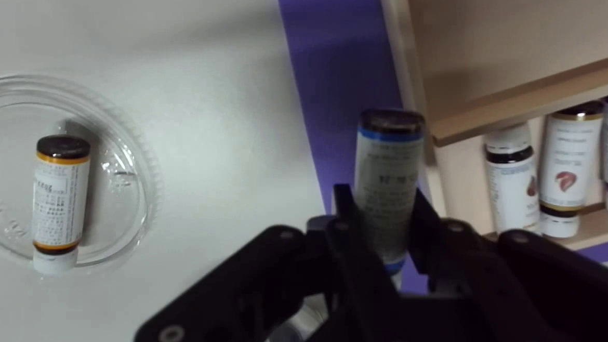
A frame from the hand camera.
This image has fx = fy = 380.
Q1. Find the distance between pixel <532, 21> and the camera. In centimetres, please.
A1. 19.6

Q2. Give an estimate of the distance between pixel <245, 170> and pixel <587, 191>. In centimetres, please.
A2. 19.6

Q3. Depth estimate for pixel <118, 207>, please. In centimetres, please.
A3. 23.2

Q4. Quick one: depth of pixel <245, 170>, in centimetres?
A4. 22.6

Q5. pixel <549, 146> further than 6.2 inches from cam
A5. yes

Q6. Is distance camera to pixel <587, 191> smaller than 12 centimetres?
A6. no

